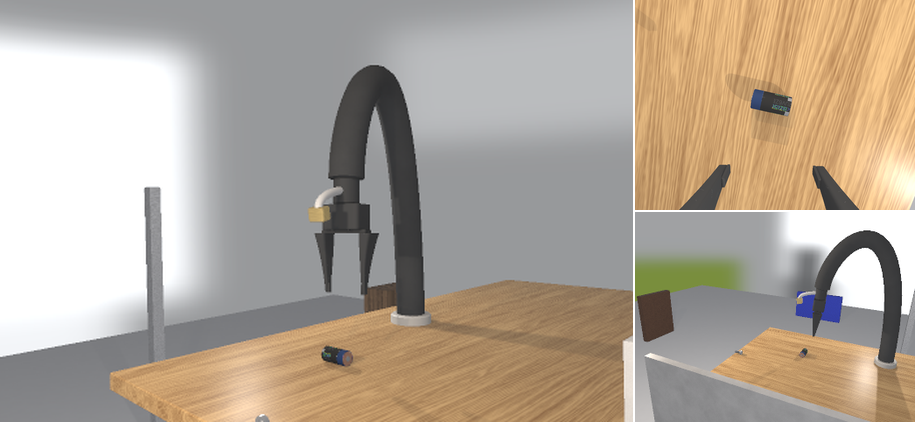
Estimate the camera's range to the battery at (771, 102). (Unit: inches) A rough figure will do. Return JSON. -> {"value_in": 9}
Can you measure the spot at pixel (644, 92) to the battery at (771, 102) in inches? A rough figure will do. Return JSON. -> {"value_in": 7}
The spot at pixel (880, 165) — depth in inches? A rough figure will do. Return JSON. -> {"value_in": 10}
Give me the direct distance from the spot at pixel (880, 165) to the spot at pixel (704, 136). (Unit: inches) A rough figure will do. Return JSON. -> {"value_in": 10}
Depth to the spot at pixel (704, 136), please. (Unit: inches) A rough figure will do. Return JSON. -> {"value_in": 10}
From the camera, how far is the spot at pixel (854, 110) in inches? A rough figure will do. Return JSON. -> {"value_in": 10}
